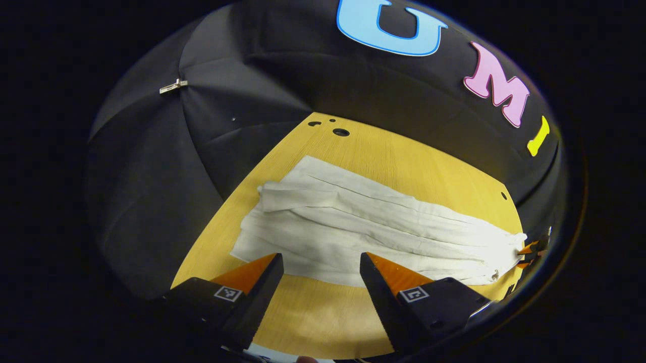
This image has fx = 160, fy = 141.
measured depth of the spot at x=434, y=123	45.7 cm.
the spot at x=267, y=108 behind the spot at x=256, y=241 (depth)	31.7 cm.
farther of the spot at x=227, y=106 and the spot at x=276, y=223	The spot at x=227, y=106.
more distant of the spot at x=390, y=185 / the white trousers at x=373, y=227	The spot at x=390, y=185.
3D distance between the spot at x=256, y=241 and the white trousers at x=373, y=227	18.2 cm.
